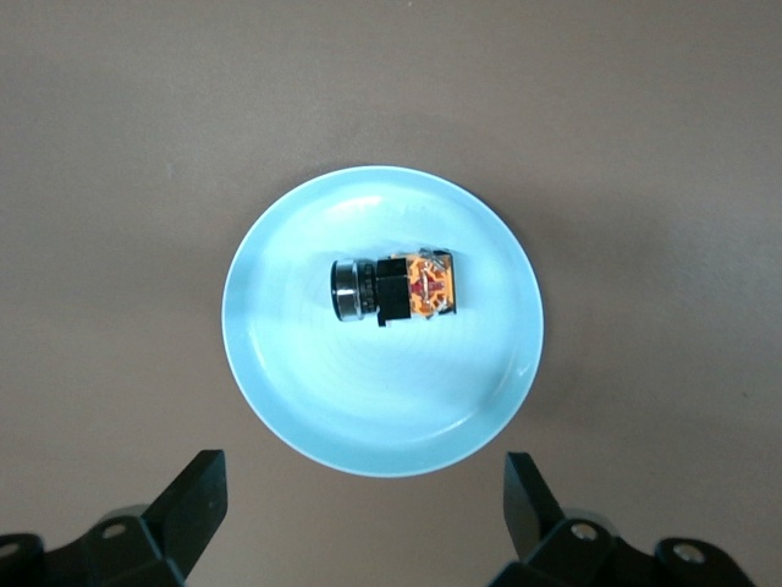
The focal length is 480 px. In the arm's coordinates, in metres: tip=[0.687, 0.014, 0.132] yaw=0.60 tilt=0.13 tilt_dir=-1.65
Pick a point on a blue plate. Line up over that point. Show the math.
Blue plate: at (403, 398)
Going straight down, the gripper lands at: (395, 360)
Gap right in the image ≈ 0.004 m
Gap up in the image ≈ -0.024 m
Image right, in the arm's axes = (cos(yaw), sin(yaw)) = (cos(0.60), sin(0.60)) = (0.825, 0.565)
Image up, in the arm's axes = (-sin(yaw), cos(yaw)) = (-0.565, 0.825)
Move = gap right · image right + gap up · image up = 0.004 · (0.825, 0.565) + (-0.024) · (-0.565, 0.825) = (0.017, -0.018) m
New position = tip + move = (0.687, 0.014) + (0.017, -0.018) = (0.704, -0.004) m
Length of the move = √(0.017² + (-0.018)²) = 0.025 m
Lined up already (within 0.02 m)? 0.025 ≥ 0.02, so no
